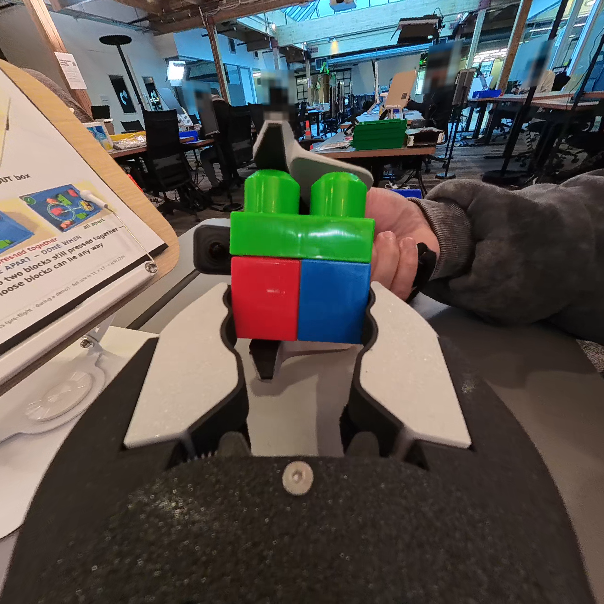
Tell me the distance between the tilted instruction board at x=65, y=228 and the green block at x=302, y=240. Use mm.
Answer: I get 246 mm.
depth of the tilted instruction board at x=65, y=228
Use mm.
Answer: Around 228 mm.
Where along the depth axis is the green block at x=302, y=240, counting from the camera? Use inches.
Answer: Somewhere near 4.3 in.
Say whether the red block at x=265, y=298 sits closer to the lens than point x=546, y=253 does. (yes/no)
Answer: yes
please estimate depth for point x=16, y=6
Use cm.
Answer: Its depth is about 421.2 cm.
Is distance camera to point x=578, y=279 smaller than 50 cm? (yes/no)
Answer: yes
